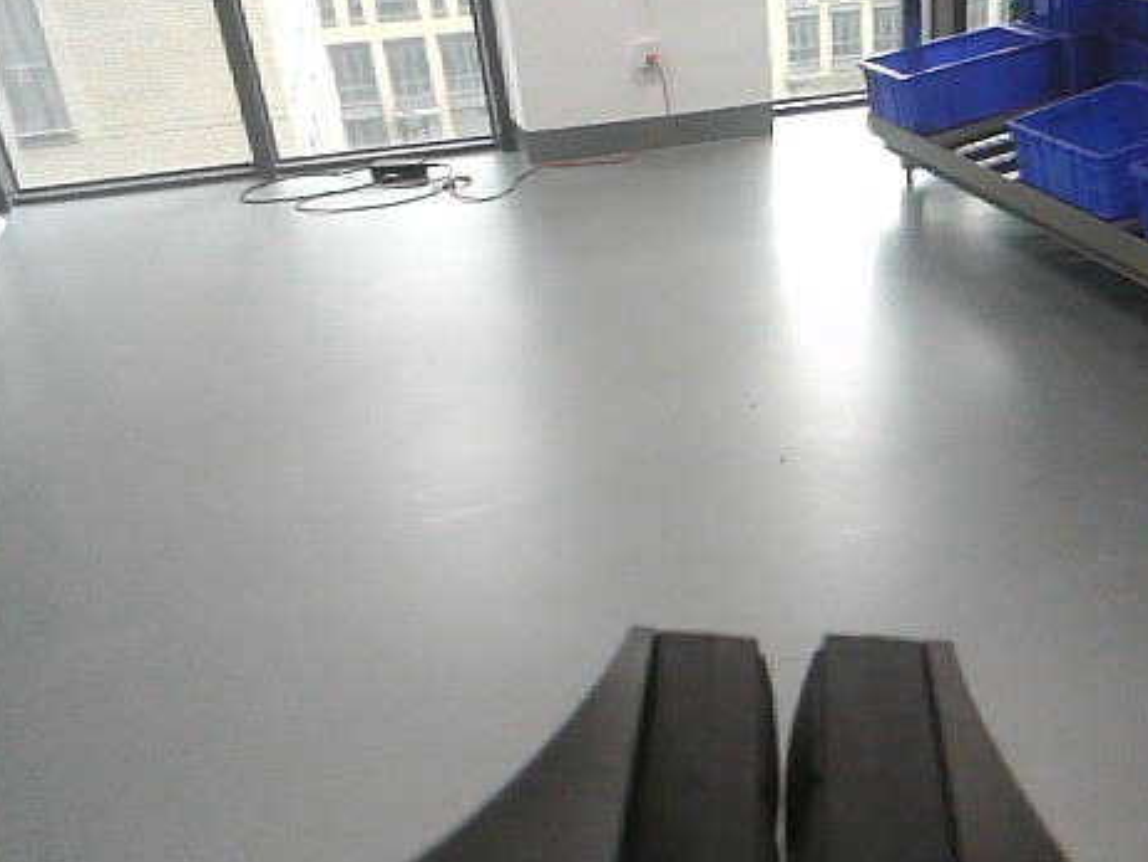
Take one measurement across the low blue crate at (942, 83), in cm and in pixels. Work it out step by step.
Actual size ~ 50.5 cm
Opposite edges: (871, 101), (1059, 54)
Size in pixels = sqrt((1059 - 871)**2 + (101 - 54)**2) = 194 px
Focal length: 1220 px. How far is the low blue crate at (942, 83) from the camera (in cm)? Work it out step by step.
Depth = focal length * actual size / size in pixels = 1220 * 50.5 / 194 = 317.6 cm
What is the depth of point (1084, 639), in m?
1.60
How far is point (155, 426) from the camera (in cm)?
237.5
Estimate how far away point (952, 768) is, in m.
0.10
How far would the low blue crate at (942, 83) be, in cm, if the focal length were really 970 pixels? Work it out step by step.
Depth = focal length * actual size / size in pixels = 970 * 50.5 / 194 = 252.5 cm
